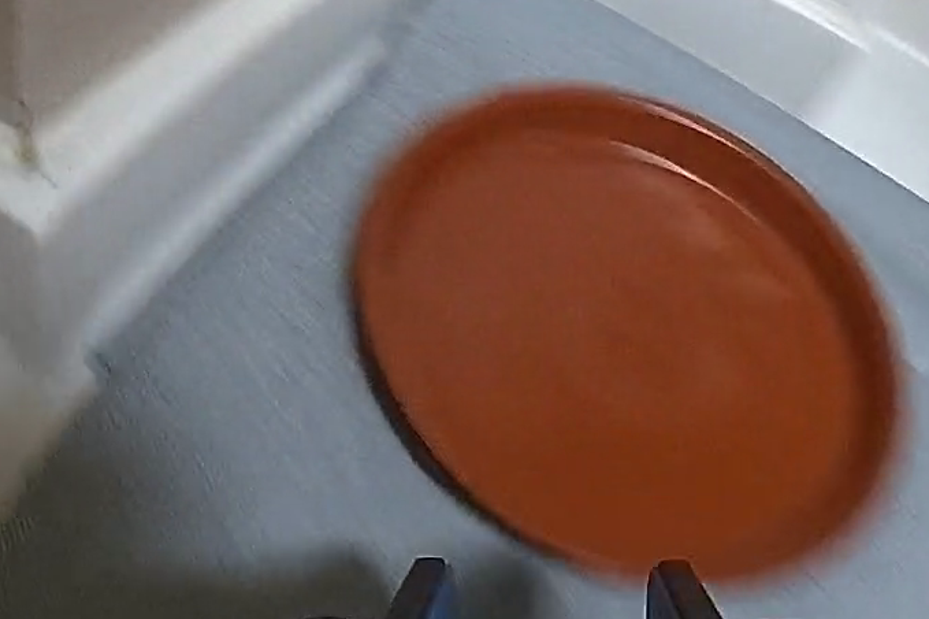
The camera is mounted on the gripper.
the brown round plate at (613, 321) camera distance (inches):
10
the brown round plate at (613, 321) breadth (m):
0.14
